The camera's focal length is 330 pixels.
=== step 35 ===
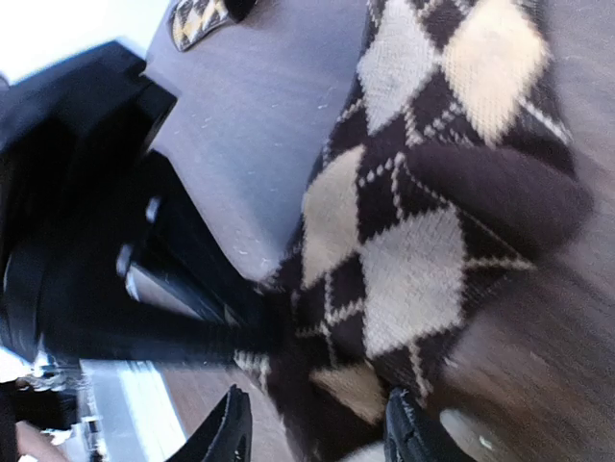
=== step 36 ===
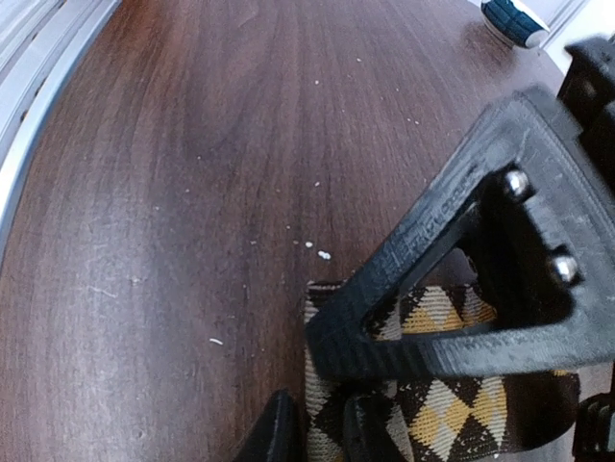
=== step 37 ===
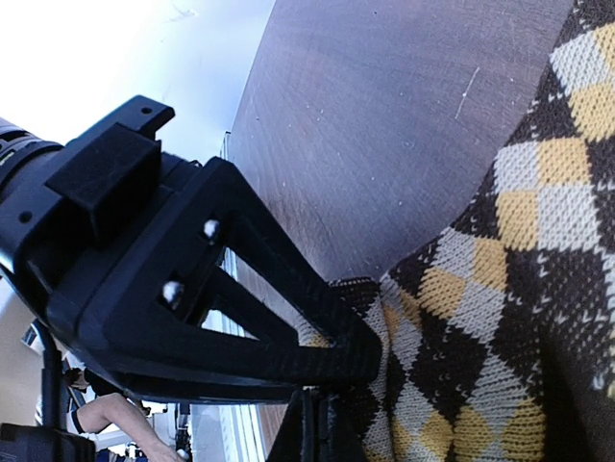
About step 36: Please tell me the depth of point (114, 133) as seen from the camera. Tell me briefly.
Roughly 117mm.
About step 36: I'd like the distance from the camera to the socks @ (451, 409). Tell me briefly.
Close to 102mm.
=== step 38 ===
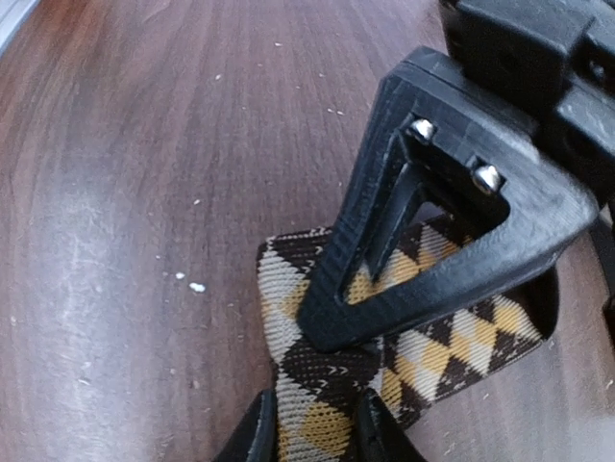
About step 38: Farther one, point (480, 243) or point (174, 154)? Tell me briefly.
It would be point (174, 154).
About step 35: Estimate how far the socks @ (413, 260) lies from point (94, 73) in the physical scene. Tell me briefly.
That's roughly 101mm.
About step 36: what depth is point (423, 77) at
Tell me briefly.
Roughly 214mm from the viewpoint.
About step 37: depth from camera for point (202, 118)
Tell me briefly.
Close to 602mm.
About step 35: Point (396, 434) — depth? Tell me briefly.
80mm.
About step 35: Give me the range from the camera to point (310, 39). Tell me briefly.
I'd estimate 145mm.
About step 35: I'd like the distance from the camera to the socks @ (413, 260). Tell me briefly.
Estimated at 93mm.
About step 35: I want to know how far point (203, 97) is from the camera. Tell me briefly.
Maybe 225mm.
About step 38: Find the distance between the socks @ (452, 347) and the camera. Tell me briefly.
Roughly 118mm.
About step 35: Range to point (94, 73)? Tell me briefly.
Looks like 61mm.
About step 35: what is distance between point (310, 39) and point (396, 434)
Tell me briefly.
About 169mm apart.
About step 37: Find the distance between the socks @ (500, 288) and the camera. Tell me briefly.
Estimated at 57mm.
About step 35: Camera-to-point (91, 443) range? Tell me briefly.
Roughly 518mm from the viewpoint.
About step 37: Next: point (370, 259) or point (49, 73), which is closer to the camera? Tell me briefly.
Point (370, 259) is the nearer one.
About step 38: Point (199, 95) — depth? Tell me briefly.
Somewhere near 137mm.
